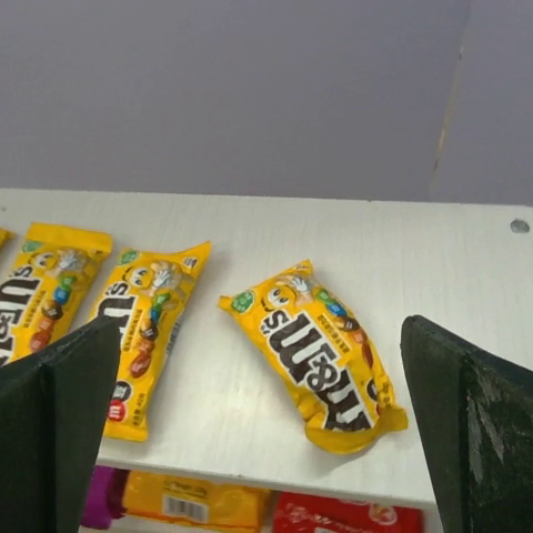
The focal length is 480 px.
What length does the yellow packet at 300,324 have? -> 0.104 meters
gripper aperture needed for the yellow packet at 300,324? -> 0.048 meters
